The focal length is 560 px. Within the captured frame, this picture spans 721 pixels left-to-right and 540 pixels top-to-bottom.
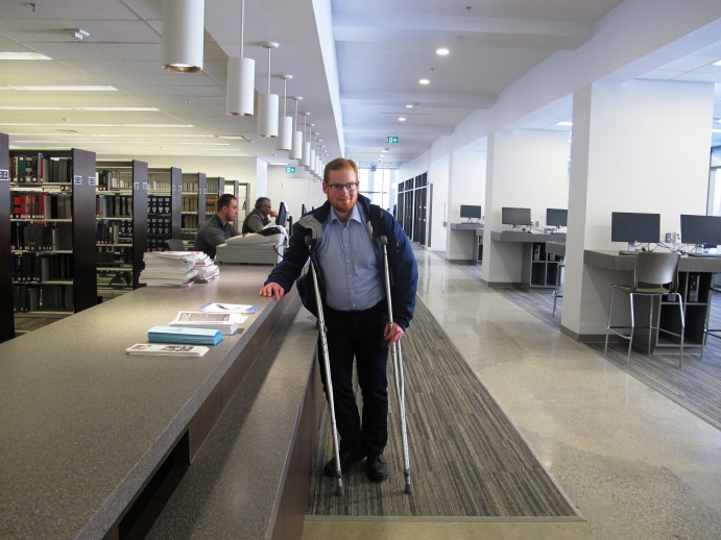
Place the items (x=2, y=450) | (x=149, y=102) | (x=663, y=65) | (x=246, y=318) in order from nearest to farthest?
(x=2, y=450), (x=246, y=318), (x=663, y=65), (x=149, y=102)

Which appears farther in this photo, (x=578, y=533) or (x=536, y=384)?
(x=536, y=384)

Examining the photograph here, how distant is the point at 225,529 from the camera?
1475mm

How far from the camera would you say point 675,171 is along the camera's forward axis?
6.24m

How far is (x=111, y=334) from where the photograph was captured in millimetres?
2156

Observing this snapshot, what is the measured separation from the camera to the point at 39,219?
666 centimetres

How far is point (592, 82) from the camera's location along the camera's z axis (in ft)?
20.1

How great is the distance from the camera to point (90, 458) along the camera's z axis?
1.15 meters

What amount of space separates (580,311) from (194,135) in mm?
9772

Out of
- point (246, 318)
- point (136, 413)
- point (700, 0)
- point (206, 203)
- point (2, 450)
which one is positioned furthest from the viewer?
point (206, 203)

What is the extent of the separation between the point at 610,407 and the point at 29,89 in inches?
344

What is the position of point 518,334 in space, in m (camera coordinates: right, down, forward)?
(1.89, 0.77, 6.74)

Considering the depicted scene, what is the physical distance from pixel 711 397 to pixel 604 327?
196 centimetres

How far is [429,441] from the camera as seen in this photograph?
3.58m

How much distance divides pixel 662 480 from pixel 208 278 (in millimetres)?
2985

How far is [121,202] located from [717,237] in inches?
301

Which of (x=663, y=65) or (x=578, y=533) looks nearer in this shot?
(x=578, y=533)

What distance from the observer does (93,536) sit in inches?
37.4

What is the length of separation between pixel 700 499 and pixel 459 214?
11.9 m

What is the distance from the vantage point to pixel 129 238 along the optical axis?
27.8 ft

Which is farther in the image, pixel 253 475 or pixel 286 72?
pixel 286 72

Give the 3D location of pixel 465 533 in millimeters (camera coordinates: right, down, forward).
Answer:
(487, 1217, 2594)

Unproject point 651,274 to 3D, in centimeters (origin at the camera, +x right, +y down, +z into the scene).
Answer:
(286, 5, 551)
